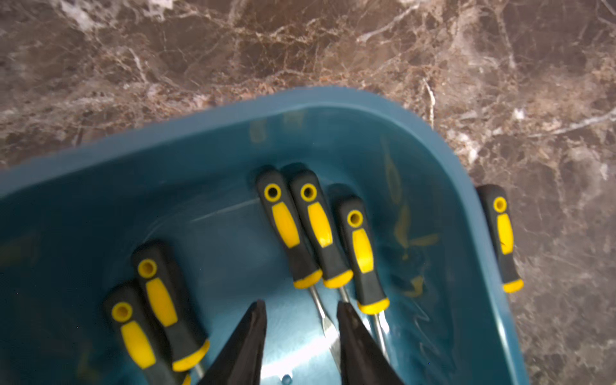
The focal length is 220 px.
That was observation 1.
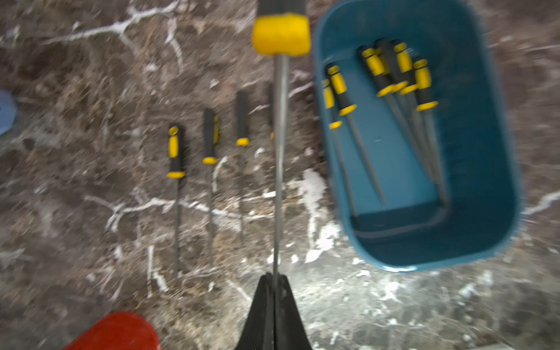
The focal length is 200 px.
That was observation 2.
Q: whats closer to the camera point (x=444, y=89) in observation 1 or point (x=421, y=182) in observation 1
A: Pretty sure it's point (x=421, y=182) in observation 1.
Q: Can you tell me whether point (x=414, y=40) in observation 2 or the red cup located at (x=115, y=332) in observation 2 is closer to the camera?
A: Closer: the red cup located at (x=115, y=332) in observation 2
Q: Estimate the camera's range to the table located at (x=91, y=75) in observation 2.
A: Estimated at 25.1cm.
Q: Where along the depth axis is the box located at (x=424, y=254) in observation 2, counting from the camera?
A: 18.4cm from the camera.
